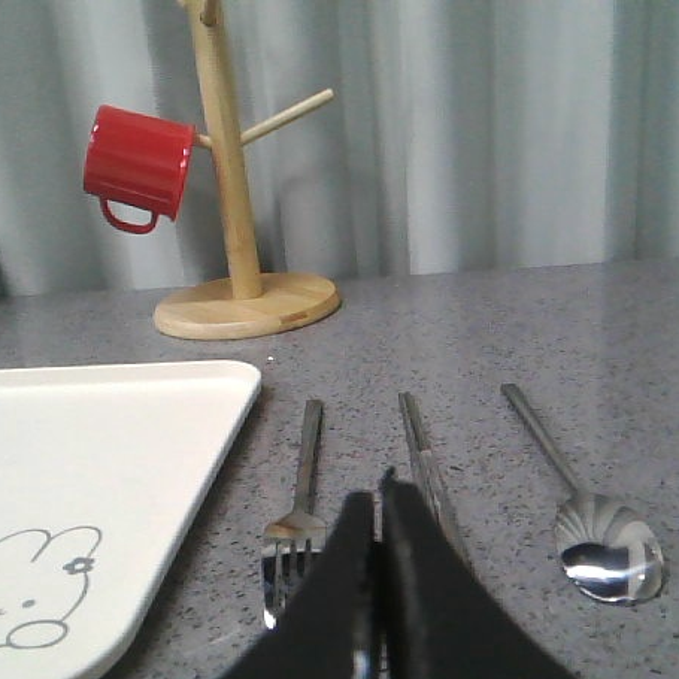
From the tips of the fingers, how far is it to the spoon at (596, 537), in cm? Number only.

19.2

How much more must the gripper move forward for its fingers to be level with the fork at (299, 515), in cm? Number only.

14.6

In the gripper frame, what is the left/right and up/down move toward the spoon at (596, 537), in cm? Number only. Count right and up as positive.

(8.3, -9.9)

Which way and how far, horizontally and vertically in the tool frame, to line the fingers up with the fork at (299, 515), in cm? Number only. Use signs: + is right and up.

(-3.2, -9.3)

